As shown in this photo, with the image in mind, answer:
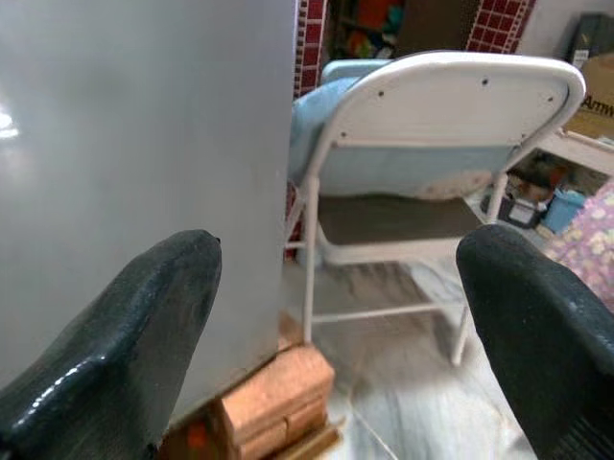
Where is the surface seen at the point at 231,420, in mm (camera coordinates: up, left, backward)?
(-322, 124, -638)

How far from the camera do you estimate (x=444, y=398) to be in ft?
2.963

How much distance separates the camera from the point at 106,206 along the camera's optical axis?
34.7cm

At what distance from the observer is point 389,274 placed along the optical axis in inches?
47.96

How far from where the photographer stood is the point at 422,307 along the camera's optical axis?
958mm

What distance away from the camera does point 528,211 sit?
1472mm

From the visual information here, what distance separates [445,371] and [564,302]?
100.6cm

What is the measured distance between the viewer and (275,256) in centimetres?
57.1

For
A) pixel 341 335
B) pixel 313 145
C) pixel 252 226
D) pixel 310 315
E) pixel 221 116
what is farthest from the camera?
pixel 341 335

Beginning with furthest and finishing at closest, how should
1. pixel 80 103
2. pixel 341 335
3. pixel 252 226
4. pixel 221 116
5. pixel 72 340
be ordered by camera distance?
pixel 341 335 > pixel 252 226 > pixel 221 116 > pixel 80 103 > pixel 72 340

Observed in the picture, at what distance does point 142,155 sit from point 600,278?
51.99 inches

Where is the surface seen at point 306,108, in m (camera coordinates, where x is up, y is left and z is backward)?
(0.181, 0.001, -0.606)

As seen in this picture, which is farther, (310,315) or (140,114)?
(310,315)

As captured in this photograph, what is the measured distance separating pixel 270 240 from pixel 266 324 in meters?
0.189

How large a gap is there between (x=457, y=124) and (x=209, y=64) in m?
0.432

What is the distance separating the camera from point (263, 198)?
49.0cm

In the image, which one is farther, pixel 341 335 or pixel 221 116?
pixel 341 335

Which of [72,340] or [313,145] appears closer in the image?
[72,340]

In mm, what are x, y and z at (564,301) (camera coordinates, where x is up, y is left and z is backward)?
(-13, -44, -66)

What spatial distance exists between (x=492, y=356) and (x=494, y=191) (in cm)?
83.2

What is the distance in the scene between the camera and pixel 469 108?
593 millimetres

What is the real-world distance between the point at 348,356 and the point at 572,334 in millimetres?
956

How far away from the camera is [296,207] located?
2.681ft
